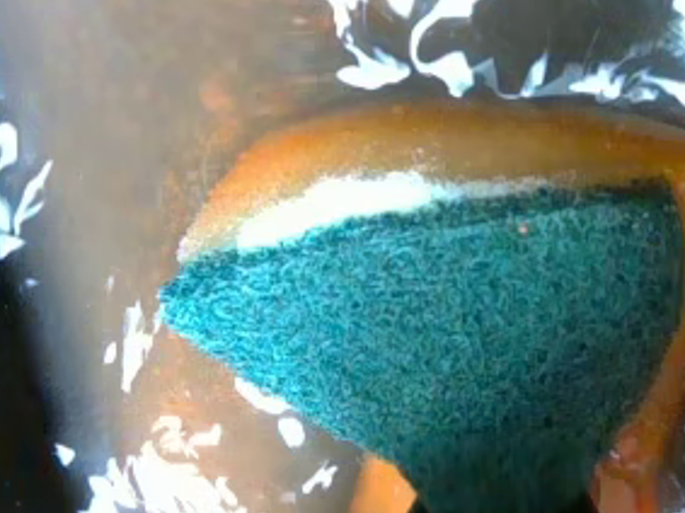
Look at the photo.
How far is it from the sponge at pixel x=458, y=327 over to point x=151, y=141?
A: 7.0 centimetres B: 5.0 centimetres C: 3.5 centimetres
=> B: 5.0 centimetres
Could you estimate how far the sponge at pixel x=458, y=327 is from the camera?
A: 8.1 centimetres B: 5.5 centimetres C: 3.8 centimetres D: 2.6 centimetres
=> A: 8.1 centimetres
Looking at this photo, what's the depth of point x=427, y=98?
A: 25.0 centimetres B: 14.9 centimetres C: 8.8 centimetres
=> C: 8.8 centimetres
